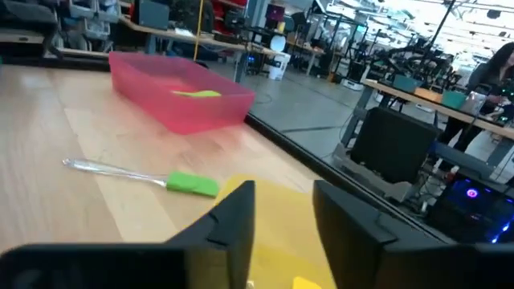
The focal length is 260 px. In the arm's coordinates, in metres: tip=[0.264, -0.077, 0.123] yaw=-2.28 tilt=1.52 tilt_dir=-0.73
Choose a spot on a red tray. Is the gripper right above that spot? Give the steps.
Red tray: pixel (181, 108)
Going straight down, the gripper lands: below the picture
Error right in the picture ≈ -0.111 m
Error up in the picture ≈ 0.292 m
Picture right, in the arm's axes = (cos(yaw), sin(yaw)) = (cos(-2.28), sin(-2.28)) = (-0.651, -0.759)
Picture up, in the arm's axes = (-sin(yaw), cos(yaw)) = (0.759, -0.651)
Move = error right · picture right + error up · picture up = -0.111 · (-0.651, -0.759) + 0.292 · (0.759, -0.651) = (0.294, -0.106) m
Target = tip + move = (0.264, -0.077) + (0.294, -0.106) = (0.558, -0.183) m
Length of the move = √(0.294² + (-0.106)²) = 0.313 m
Lined up (within 0.02 m)? 0.313 ≥ 0.02, so no
